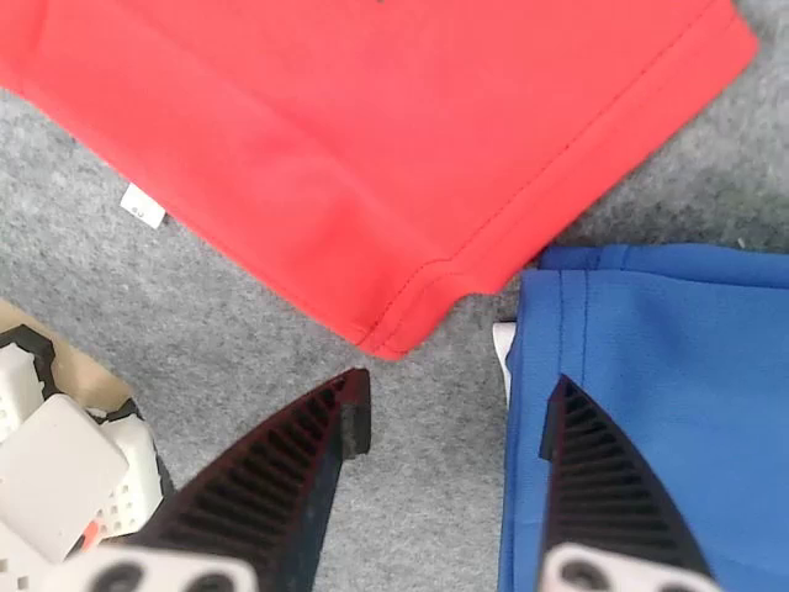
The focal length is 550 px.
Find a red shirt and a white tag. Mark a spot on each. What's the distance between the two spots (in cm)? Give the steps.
Red shirt: at (382, 154), depth ≈ 16.7 cm
White tag: at (136, 202), depth ≈ 18.9 cm
Difference across the image ≈ 8.5 cm
Depth difference = 18.9 - 16.7 = 2.2 cm
Total distance = √(difference across the image² + depth difference²) = √(8.5² + 2.2²) = 8.8 cm
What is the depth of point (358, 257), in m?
0.183
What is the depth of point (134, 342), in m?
0.218
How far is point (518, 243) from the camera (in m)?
0.169
